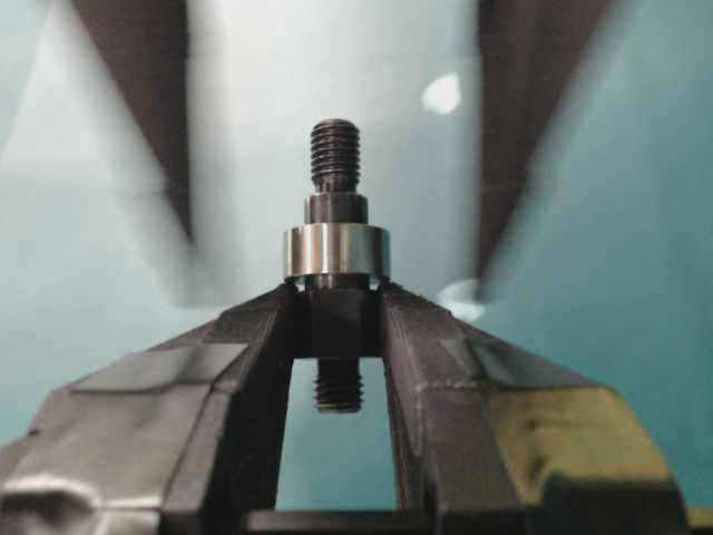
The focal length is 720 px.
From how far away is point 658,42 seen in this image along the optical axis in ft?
0.97

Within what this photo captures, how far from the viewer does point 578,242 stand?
0.26 m

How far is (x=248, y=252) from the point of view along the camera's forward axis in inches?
11.08

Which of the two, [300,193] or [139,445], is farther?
[300,193]

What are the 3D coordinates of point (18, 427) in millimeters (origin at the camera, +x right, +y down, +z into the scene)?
(-121, 54, 263)

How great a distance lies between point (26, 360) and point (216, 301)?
2.99 inches

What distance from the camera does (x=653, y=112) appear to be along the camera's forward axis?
0.926ft

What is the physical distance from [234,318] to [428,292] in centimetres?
15.2

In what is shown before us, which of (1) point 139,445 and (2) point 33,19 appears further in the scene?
(2) point 33,19

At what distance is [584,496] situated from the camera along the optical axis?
64mm

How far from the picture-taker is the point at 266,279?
275mm

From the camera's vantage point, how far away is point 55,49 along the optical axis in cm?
35.5

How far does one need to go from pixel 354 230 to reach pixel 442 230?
0.12 metres

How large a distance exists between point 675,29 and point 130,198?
0.24m

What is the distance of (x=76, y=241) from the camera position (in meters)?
0.30

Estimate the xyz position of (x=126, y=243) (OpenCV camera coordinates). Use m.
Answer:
(-0.091, -0.014, 0.292)

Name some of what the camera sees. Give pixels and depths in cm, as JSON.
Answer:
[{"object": "shaft", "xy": [335, 211], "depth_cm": 15.4}, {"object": "washer", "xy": [335, 251], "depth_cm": 15.1}]

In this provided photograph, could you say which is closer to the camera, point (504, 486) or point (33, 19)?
point (504, 486)
